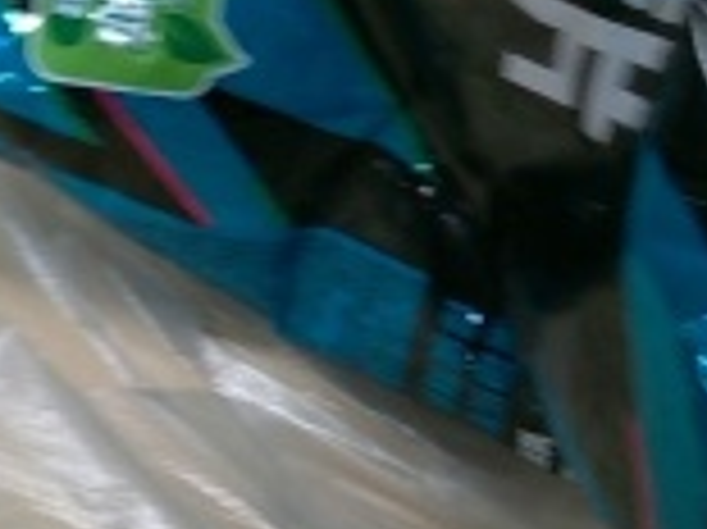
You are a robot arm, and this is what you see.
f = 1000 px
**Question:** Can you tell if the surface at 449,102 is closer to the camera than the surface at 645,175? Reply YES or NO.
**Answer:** NO

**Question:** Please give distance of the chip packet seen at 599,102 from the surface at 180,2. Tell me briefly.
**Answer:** My estimate is 7 cm.

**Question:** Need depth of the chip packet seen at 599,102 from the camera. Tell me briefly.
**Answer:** It's about 14 cm away.

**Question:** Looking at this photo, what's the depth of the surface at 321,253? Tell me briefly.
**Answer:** About 19 cm from the camera.

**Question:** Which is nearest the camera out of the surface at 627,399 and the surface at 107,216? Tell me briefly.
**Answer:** That would be the surface at 627,399.

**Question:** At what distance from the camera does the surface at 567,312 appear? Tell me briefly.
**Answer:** About 15 cm from the camera.

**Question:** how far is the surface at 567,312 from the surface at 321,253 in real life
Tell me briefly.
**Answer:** Roughly 6 cm.

